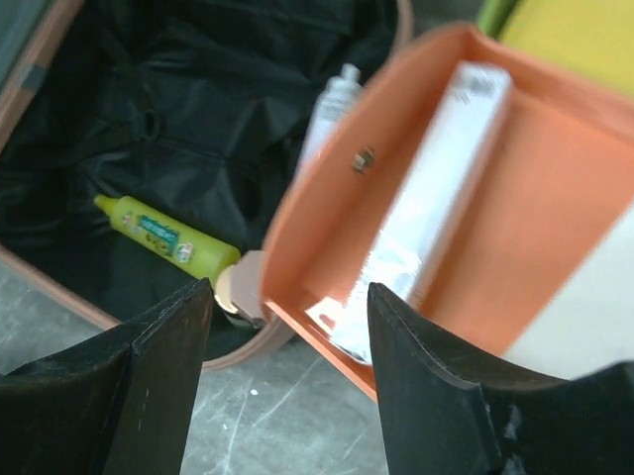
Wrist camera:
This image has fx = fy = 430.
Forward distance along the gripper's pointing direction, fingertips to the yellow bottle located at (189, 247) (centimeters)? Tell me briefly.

That'd be 19.9cm.

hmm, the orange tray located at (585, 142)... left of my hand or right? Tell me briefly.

Right, no doubt.

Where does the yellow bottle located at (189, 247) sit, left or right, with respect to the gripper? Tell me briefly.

It's left for the yellow bottle located at (189, 247).

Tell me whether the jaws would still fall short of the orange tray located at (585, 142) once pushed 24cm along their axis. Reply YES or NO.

NO.

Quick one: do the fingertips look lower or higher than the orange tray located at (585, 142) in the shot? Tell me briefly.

In the shot, the fingertips appear lower than the orange tray located at (585, 142).

